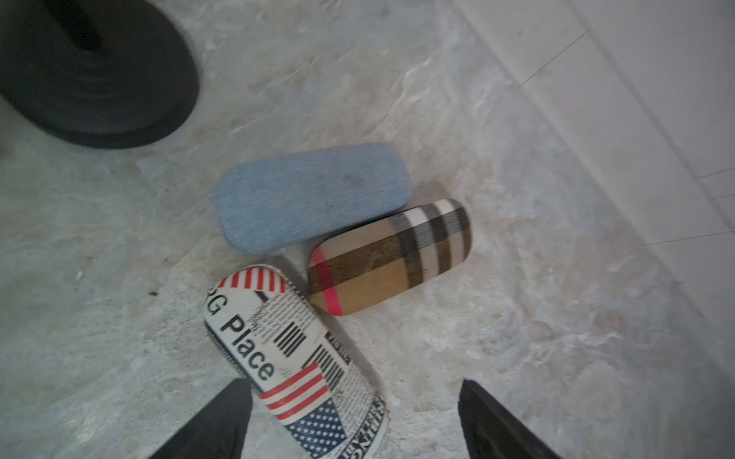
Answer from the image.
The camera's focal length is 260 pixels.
Input: After going 8 centimetres forward, am I still short of the blue fabric case at (314, 197)? Return a boolean.
Output: True
Input: the move, not forward, that aims the claw at the blue fabric case at (314, 197) in centimetres?
Output: Jog 3.2 centimetres left and 2.9 centimetres up.
Input: Would you need to slide right to line up with the newsprint case at (294, 357)? Return a boolean.
Output: False
Input: If I wanted my jaws lined up with the tan plaid case at (389, 258), how far would I slide sideways in centimetres?
Output: Maybe 2.5 centimetres right.
